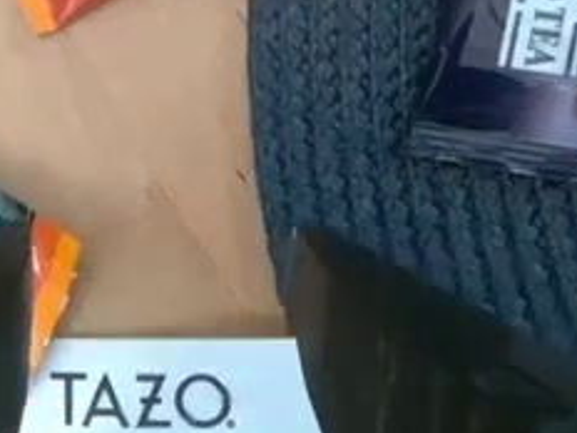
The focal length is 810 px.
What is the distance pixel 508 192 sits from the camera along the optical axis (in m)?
0.150

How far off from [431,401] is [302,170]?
0.074 metres

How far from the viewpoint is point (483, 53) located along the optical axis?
14.5cm

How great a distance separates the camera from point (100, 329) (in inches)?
6.06

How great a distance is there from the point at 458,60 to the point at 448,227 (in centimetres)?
2.9

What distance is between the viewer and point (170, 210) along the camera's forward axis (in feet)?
0.499

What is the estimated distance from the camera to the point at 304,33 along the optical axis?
14.8 centimetres

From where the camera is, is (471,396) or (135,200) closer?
(471,396)

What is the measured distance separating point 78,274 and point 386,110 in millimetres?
64

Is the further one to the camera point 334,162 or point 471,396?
point 334,162

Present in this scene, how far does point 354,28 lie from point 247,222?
40 millimetres

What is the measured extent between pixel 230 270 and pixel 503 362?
8.2cm

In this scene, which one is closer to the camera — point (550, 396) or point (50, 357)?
point (550, 396)

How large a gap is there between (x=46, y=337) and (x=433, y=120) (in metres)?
0.080

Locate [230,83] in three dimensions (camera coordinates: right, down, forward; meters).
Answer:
(-0.011, -0.024, 0.149)

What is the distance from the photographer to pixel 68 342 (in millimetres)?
153

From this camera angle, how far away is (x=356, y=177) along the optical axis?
0.150m

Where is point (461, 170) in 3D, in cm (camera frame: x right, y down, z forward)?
(2.8, -0.8, 15.0)

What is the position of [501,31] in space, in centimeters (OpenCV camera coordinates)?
(3.4, -3.1, 14.4)

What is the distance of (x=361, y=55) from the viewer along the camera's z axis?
0.485 feet

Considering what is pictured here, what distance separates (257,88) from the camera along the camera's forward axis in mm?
148
